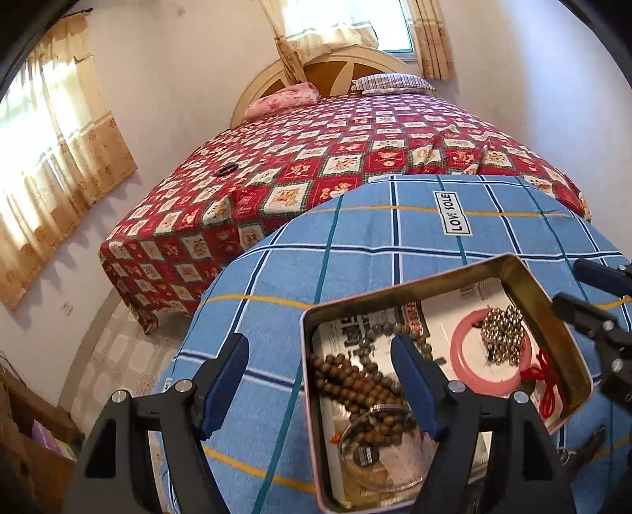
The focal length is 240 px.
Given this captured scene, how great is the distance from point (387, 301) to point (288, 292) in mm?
101

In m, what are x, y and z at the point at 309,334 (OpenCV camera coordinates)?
(-0.008, 0.049, 0.187)

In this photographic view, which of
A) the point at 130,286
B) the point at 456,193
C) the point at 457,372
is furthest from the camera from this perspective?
the point at 130,286

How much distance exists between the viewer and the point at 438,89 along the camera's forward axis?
4.831ft

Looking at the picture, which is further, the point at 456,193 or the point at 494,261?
the point at 456,193

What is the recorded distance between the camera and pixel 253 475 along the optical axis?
0.126 metres

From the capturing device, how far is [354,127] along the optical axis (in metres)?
0.728

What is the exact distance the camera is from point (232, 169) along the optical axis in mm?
677

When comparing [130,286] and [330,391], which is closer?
[330,391]

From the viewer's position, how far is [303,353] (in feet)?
0.506

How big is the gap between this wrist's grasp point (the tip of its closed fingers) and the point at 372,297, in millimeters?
67

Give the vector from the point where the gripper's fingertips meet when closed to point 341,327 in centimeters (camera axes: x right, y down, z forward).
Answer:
(1.9, 1.2, 7.1)

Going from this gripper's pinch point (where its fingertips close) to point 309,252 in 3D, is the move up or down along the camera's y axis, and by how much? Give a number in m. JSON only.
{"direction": "up", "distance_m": 0.057}

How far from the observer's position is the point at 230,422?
0.517 ft

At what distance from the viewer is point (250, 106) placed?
1.533 m

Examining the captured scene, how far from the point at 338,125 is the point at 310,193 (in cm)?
53.4

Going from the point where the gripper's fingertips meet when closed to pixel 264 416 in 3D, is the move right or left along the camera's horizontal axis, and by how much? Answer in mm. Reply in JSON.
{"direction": "left", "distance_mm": 42}

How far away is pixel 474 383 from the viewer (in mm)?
142

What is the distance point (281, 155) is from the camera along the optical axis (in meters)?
0.630

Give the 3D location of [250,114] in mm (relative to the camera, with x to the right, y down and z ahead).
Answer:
(-534, -1227, 1555)

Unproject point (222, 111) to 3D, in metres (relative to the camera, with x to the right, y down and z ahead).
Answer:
(-0.956, -1.606, 1.901)

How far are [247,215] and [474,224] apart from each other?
0.403 m

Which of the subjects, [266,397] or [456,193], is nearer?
[266,397]

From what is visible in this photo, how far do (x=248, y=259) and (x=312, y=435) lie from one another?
23.4 centimetres

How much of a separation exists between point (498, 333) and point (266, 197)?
443 millimetres

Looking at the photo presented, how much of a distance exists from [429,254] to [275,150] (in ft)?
2.196

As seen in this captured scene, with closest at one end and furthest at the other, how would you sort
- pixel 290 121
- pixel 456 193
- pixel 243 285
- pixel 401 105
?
pixel 243 285
pixel 456 193
pixel 401 105
pixel 290 121
